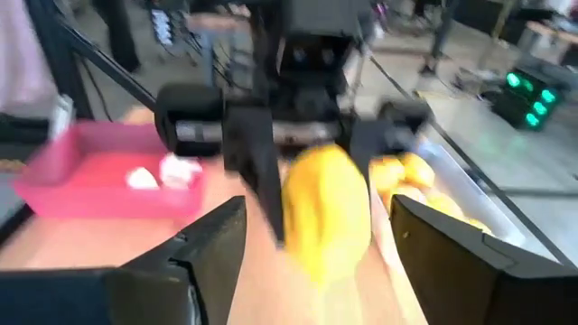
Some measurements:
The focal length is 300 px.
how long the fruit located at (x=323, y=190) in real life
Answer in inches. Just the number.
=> 2.5
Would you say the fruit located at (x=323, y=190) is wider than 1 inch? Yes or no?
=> yes
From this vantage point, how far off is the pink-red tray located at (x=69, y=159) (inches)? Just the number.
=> 19.8
